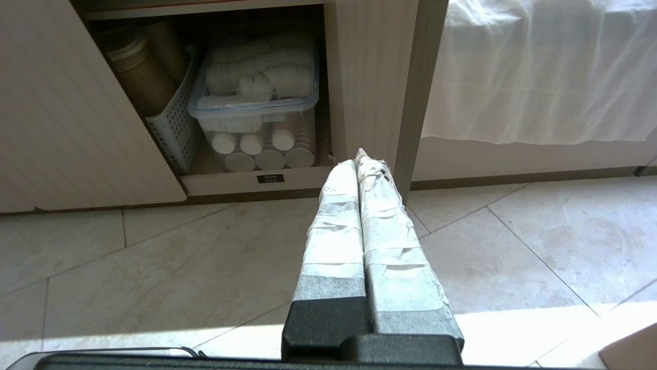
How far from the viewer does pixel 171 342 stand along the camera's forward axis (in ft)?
2.34

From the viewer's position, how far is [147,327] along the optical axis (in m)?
0.74

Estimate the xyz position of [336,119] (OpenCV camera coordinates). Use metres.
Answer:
(0.014, -0.147, 0.730)

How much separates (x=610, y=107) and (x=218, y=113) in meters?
0.88

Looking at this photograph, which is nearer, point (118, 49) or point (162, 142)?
point (118, 49)

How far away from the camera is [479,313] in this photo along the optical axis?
72.5cm

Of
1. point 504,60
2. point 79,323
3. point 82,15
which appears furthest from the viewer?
point 79,323

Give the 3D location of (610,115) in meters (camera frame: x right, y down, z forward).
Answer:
(0.643, -0.161, 0.752)

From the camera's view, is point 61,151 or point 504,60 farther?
point 61,151

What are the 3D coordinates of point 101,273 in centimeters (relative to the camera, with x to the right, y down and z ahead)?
(-58.1, 22.2, 83.4)

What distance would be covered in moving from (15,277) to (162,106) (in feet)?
1.89

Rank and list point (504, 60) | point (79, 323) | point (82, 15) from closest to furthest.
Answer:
point (82, 15)
point (504, 60)
point (79, 323)

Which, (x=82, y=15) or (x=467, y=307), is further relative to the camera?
(x=467, y=307)

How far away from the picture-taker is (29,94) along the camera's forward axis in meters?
0.64

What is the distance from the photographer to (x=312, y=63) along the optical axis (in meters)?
0.88

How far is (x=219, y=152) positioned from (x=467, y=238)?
676 mm

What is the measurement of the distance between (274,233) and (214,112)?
0.34m

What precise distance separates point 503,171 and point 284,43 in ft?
2.32

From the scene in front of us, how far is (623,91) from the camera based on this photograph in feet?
2.31

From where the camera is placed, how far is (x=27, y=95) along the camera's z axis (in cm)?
63.8

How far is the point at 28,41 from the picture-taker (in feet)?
1.83

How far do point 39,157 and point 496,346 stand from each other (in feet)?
3.60

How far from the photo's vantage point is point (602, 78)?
0.68 meters
